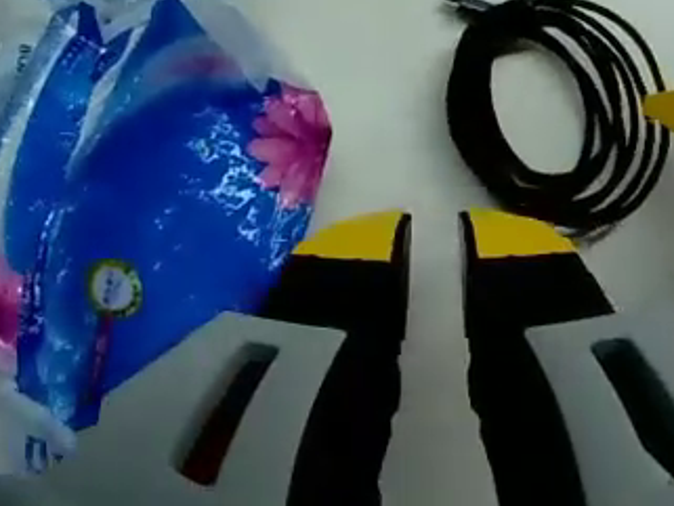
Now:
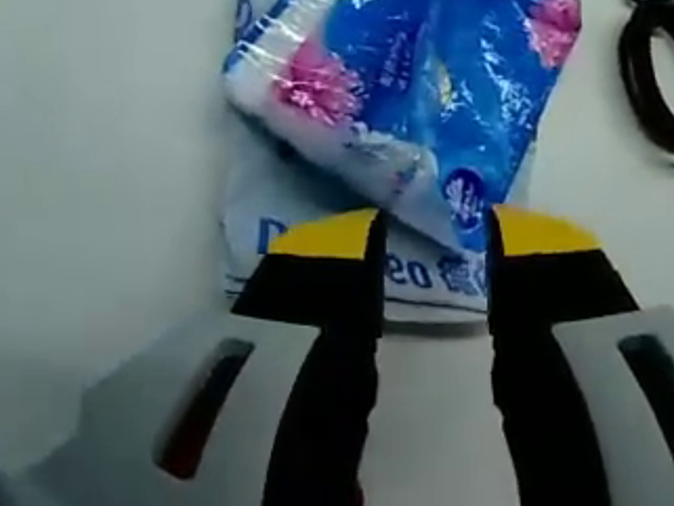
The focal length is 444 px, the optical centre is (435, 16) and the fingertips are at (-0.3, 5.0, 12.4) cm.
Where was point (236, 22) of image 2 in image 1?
out of view
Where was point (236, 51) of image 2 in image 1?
out of view
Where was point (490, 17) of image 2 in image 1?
[198, 152]
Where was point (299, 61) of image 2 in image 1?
out of view
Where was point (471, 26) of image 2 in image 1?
[173, 171]
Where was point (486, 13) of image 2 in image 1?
[192, 147]
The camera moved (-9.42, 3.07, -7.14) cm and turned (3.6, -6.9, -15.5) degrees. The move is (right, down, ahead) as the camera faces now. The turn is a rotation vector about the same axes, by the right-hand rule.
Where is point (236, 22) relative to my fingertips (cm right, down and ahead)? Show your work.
In image 1: out of view, so can't triangulate
Estimated depth ≈ 14.9 cm
Right of the camera ≈ -7.2 cm
Down from the camera ≈ 0.2 cm
Offset = (right, down, depth) − fingertips = (-7.2, 0.2, 14.9) − (-0.3, 5.0, 12.4) = (-6.9, -4.8, 2.5) cm
Is that point where the fingertips would close? no
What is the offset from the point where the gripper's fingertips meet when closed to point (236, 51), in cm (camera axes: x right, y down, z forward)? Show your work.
In image 1: out of view, so can't triangulate
Estimated depth ≈ 13.3 cm
Right of the camera ≈ -6.4 cm
Down from the camera ≈ 1.1 cm
Offset = (right, down, depth) − fingertips = (-6.4, 1.1, 13.3) − (-0.3, 5.0, 12.4) = (-6.1, -3.9, 0.9) cm
Is that point where the fingertips would close? no
